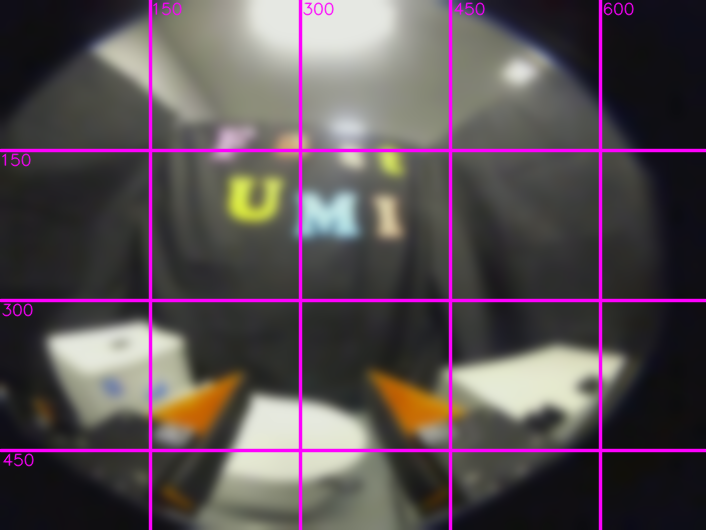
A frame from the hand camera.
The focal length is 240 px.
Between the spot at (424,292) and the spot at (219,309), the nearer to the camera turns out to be the spot at (219,309).
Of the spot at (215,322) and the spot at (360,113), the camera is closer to the spot at (215,322).
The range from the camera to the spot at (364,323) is 1.29 m.
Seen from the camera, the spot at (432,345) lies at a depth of 1.25 m.
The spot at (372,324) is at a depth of 1.30 m.
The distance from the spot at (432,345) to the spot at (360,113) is 2.69 m.
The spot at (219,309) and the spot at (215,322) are 0.08 m apart.
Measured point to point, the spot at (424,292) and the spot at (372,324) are 0.38 m apart.
